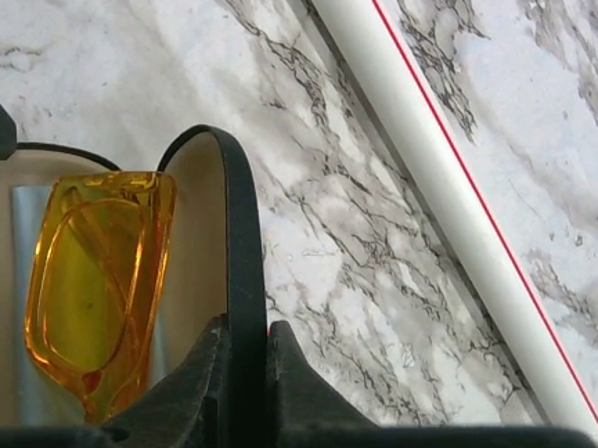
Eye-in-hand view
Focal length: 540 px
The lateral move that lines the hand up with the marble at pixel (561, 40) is 6.8 inches to the right.
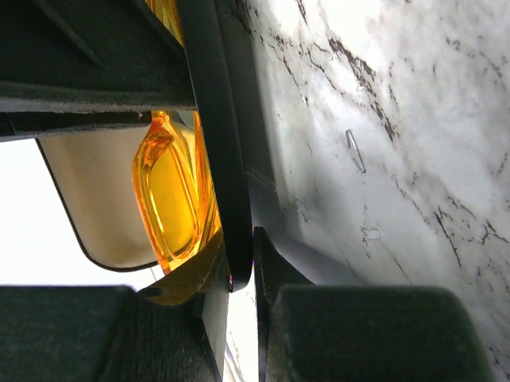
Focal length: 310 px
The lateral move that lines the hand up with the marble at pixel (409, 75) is 1.5 inches to the right.
